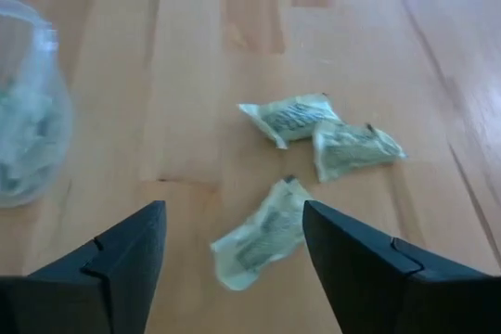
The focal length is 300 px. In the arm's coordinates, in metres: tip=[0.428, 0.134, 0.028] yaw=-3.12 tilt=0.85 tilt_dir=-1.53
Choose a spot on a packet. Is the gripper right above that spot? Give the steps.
Packet: pixel (286, 119)
Where the gripper would land: (236, 243)
Gap right in the image: about 0.028 m
Gap up in the image: about 0.064 m
Image right, in the arm's axes = (cos(yaw), sin(yaw)) = (cos(-3.12), sin(-3.12)) = (-1.000, -0.022)
Image up, in the arm's axes = (-sin(yaw), cos(yaw)) = (0.022, -1.000)
Move = gap right * image right + gap up * image up = 0.028 * (-1.000, -0.022) + 0.064 * (0.022, -1.000) = (-0.027, -0.065) m
Target = tip + move = (0.428, 0.134) + (-0.027, -0.065) = (0.401, 0.069) m
Distance to move = sqrt((-0.027)^2 + (-0.065)^2) = 0.070 m
Lined up (within 0.02 m)? 0.070 >= 0.02, so no
